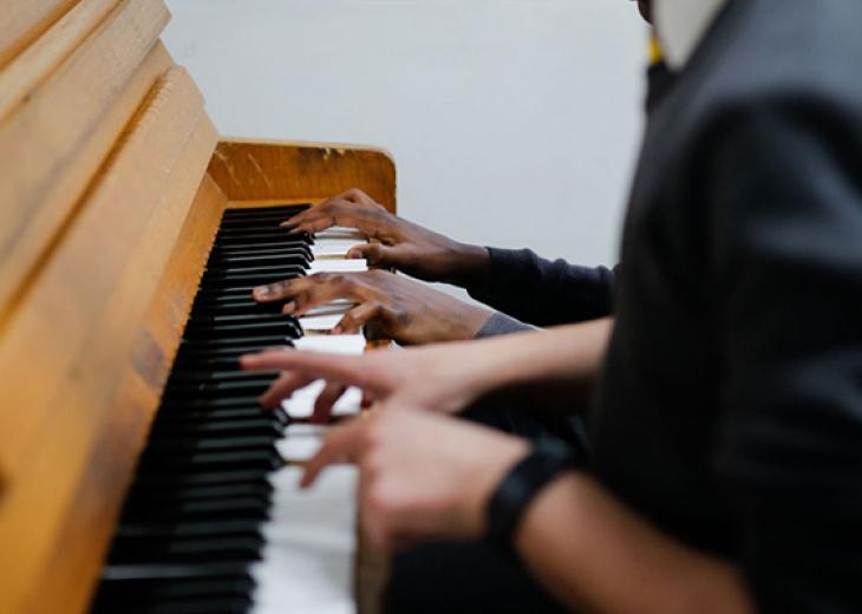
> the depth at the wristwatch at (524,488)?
77 centimetres
